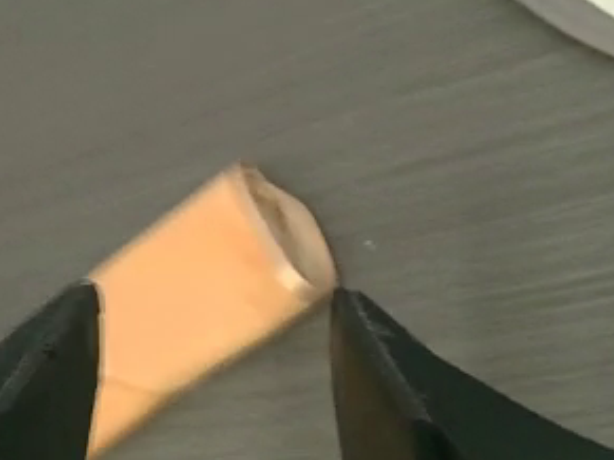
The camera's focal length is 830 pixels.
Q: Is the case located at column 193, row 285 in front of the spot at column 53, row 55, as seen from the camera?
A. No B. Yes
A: B
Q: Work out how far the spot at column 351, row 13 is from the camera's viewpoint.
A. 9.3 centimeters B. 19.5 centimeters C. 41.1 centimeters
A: C
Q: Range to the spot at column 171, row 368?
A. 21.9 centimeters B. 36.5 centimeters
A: B
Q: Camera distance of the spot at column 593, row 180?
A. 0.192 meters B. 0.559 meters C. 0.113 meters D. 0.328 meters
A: D
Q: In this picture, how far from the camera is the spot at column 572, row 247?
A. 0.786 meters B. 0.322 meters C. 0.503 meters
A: B
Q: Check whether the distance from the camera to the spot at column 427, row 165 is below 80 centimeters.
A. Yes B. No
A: A
